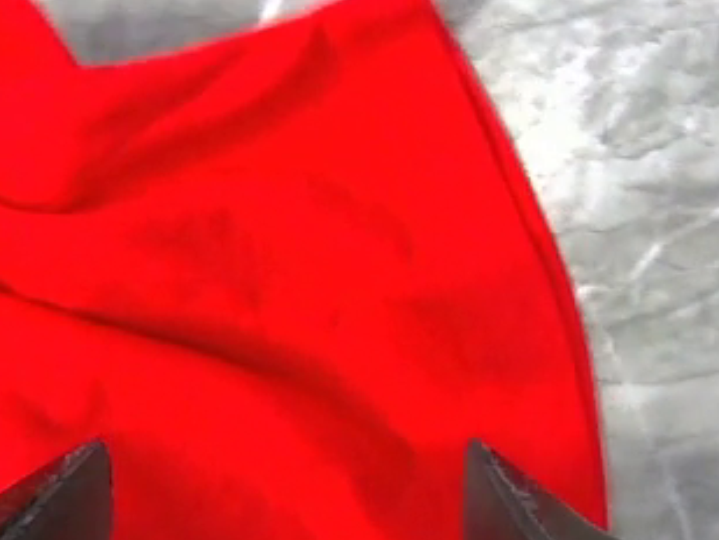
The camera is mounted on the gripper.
Question: I'd like the distance from the camera to the spot at pixel (x=601, y=243). [centimeters] Format: JSON
Answer: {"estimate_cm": 17.6}

Question: How much distance separates the camera from the spot at pixel (x=692, y=70), in centimeters? Format: JSON
Answer: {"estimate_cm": 17.1}

Question: Given 8 centimetres, is the spot at pixel (x=573, y=371) nearer the camera than that? Format: JSON
Answer: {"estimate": false}

Question: How far from the camera would you say the spot at pixel (x=506, y=192) is, in centimeters? Format: JSON
Answer: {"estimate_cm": 18.1}

Question: Tell me if the spot at pixel (x=147, y=224) is nearer to the camera than 28 centimetres. Format: JSON
Answer: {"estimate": true}

Question: How far apart, point to point, are the spot at pixel (x=154, y=375) and the spot at pixel (x=601, y=243), in centimeters? Format: JSON
Answer: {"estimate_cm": 9.7}

Question: the depth at the spot at pixel (x=154, y=375), in centimeters? Format: JSON
Answer: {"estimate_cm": 19.6}

Question: depth from camera for the spot at pixel (x=387, y=289)
[centimeters] Format: JSON
Answer: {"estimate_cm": 18.7}

